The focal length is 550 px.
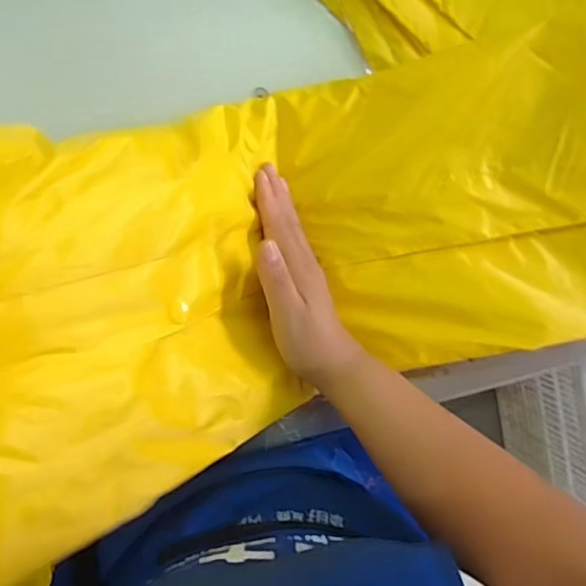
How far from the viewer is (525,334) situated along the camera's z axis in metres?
0.45

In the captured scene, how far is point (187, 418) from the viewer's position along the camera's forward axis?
0.34 meters

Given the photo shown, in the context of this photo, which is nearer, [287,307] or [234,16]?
[287,307]

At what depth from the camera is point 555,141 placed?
443 millimetres

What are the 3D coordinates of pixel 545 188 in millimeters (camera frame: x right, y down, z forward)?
(196, -83, 454)

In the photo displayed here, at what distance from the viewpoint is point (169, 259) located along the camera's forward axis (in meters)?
0.33

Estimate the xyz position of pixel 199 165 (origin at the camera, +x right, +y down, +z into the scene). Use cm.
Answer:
(-6.2, -8.3, 34.9)

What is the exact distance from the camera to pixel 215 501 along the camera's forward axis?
422 millimetres

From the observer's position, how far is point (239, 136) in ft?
1.31

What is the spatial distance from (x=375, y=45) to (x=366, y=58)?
0.01 meters

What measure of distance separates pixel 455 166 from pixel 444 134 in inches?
1.04

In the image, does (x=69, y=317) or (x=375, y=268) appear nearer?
(x=69, y=317)

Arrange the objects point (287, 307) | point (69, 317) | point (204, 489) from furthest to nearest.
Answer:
point (204, 489) → point (287, 307) → point (69, 317)

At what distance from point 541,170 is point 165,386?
33.4 cm

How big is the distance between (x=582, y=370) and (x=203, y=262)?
3.108 feet

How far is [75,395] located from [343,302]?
0.780 ft

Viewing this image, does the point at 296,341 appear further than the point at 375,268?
No

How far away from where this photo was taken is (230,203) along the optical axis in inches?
14.56

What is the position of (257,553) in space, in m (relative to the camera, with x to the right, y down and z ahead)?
(-0.019, 0.132, 0.284)

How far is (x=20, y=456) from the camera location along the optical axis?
24.8 centimetres

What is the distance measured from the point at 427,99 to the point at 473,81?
0.117 ft

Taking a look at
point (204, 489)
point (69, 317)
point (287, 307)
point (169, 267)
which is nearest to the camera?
point (69, 317)

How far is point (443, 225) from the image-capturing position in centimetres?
44.5
